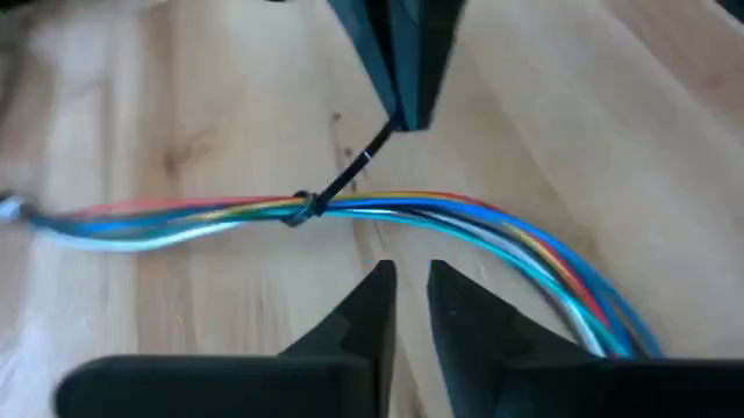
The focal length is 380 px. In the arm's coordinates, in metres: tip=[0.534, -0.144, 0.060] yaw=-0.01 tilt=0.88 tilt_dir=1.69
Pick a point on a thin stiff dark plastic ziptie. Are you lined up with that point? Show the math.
Thin stiff dark plastic ziptie: at (319, 204)
Going straight down, the gripper lands at: (419, 325)
Offset right in the image ≈ -0.046 m
Offset up in the image ≈ 0.057 m
Image right, in the arm's axes = (cos(yaw), sin(yaw)) = (cos(-0.01), sin(-0.01)) = (1.000, -0.010)
Image up, in the arm's axes = (-sin(yaw), cos(yaw)) = (0.010, 1.000)
Move = offset right * image right + offset up * image up = -0.046 * (1.000, -0.010) + 0.057 * (0.010, 1.000) = (-0.045, 0.057) m
Target = tip + move = (0.534, -0.144) + (-0.045, 0.057) = (0.489, -0.087) m
Length of the move = sqrt((-0.045)^2 + 0.057^2) = 0.073 m
Lined up (within 0.02 m)? 0.073 >= 0.02, so no
